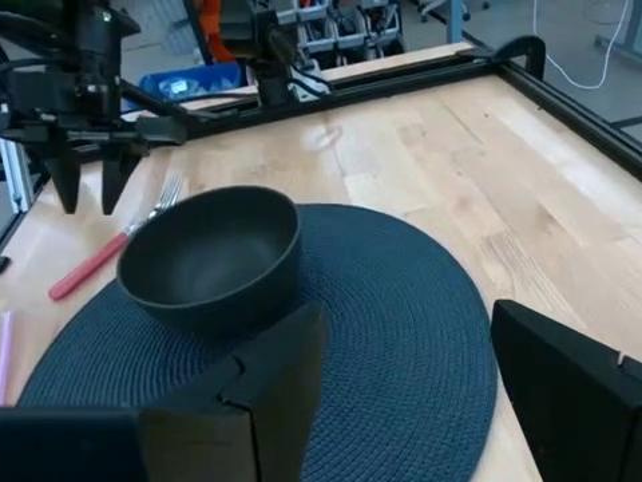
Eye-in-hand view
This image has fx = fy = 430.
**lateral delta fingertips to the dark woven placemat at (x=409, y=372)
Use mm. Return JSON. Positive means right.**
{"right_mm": 21}

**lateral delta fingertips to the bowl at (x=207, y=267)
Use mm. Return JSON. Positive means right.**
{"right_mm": -159}

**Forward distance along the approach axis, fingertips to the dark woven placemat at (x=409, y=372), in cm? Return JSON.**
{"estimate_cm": 16.8}

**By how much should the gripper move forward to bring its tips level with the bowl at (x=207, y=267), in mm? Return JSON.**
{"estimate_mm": 274}

